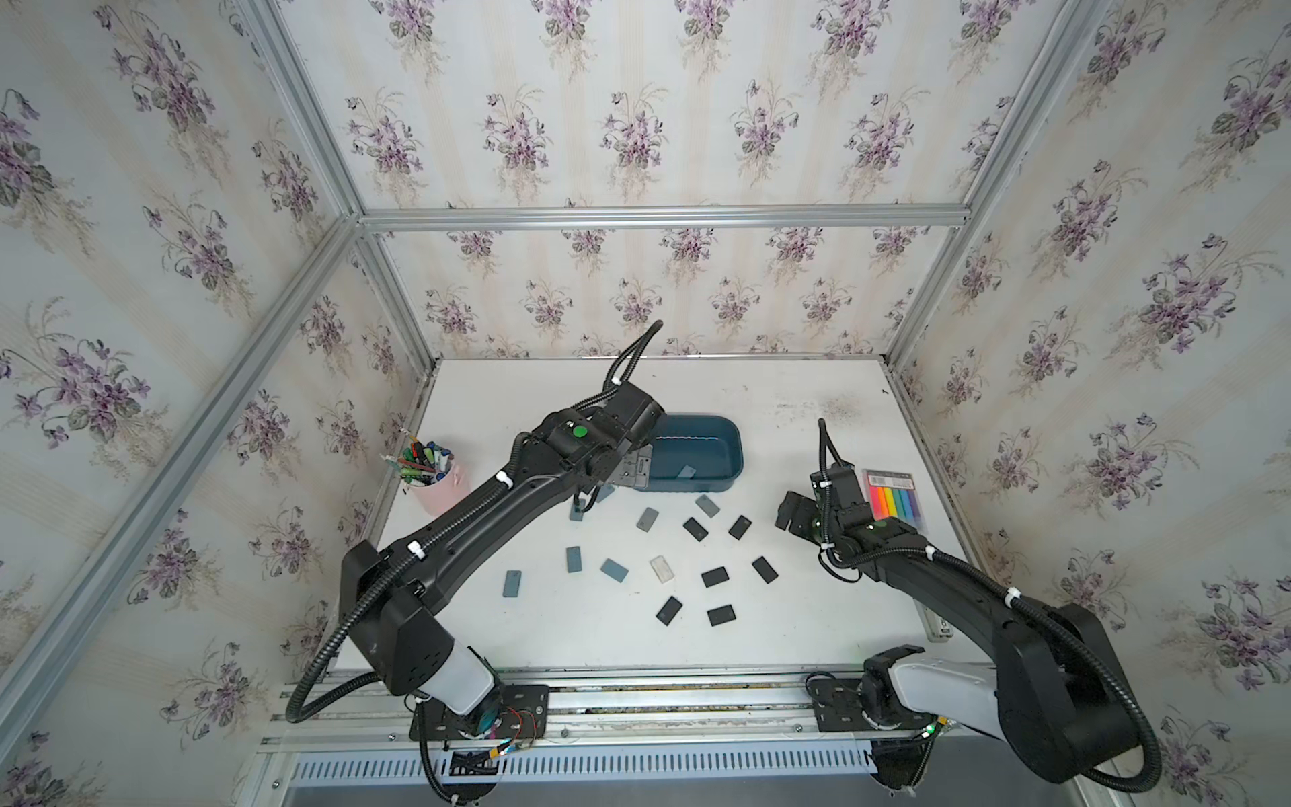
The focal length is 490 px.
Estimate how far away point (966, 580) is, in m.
0.516
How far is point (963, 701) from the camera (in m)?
0.530
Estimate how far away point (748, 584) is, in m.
0.870
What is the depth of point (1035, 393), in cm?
85.1
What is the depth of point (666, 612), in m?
0.830
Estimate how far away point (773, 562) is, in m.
0.885
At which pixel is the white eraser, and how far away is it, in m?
(659, 565), 0.885 m
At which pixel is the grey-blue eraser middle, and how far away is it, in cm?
(615, 571), 88.1 cm
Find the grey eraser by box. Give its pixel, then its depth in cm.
(707, 506), 96.4 cm
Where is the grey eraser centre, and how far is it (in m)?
(649, 516), 0.950 m
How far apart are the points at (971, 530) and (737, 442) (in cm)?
50.0
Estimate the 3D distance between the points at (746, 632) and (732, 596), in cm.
6.1
